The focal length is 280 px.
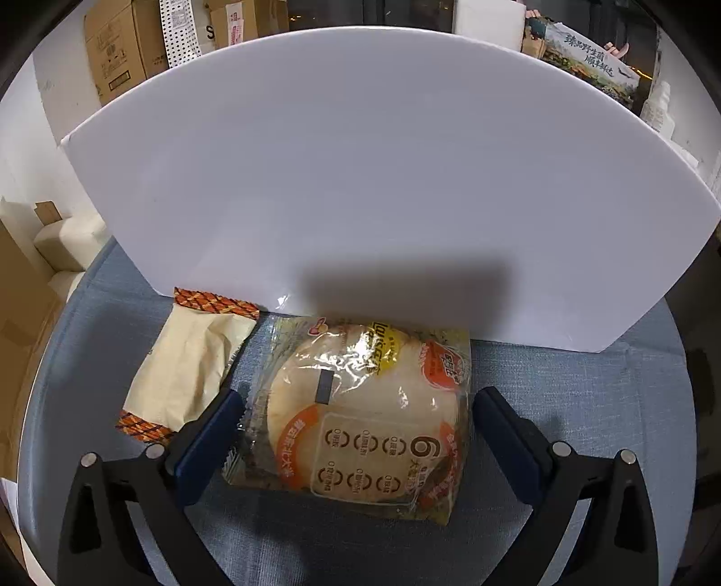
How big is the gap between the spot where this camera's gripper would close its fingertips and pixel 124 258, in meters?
0.21

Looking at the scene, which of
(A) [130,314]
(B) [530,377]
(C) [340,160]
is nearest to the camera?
(C) [340,160]

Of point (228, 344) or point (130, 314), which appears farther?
point (130, 314)

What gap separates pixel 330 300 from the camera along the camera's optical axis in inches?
4.43

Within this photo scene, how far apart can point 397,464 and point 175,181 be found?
11.9 cm

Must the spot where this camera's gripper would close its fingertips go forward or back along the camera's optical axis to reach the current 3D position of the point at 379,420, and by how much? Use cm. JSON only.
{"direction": "back", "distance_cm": 4.2}

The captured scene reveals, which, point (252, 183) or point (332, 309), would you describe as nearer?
point (252, 183)

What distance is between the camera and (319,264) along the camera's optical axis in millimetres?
95

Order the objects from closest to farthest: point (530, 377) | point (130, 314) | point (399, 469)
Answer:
point (399, 469) < point (530, 377) < point (130, 314)

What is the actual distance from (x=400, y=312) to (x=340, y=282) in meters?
0.03

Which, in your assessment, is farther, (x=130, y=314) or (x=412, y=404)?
(x=130, y=314)

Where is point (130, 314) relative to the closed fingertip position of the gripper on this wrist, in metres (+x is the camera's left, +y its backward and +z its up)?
(0.147, -0.006, 0.035)

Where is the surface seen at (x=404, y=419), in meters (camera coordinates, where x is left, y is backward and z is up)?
(-0.016, -0.087, -0.036)

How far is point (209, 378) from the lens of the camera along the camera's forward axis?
0.10 meters

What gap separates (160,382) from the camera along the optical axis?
9.7 cm

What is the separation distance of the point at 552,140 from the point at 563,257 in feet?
0.14

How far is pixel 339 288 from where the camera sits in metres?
0.10

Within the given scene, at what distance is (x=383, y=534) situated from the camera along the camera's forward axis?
3.14 inches

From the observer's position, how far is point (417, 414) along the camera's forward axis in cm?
8.8

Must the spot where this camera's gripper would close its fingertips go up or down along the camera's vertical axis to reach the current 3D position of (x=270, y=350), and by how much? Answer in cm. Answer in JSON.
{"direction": "up", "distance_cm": 1.9}

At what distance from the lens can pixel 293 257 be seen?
0.309 ft

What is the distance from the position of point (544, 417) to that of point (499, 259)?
0.270 ft

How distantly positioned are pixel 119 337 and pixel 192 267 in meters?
0.08

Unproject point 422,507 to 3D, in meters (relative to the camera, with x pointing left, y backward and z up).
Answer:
(-0.024, -0.079, -0.070)

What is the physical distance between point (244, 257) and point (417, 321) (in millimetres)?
74

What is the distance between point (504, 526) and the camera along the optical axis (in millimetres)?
76

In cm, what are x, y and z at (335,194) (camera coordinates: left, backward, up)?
(0.5, -7.0, 3.1)
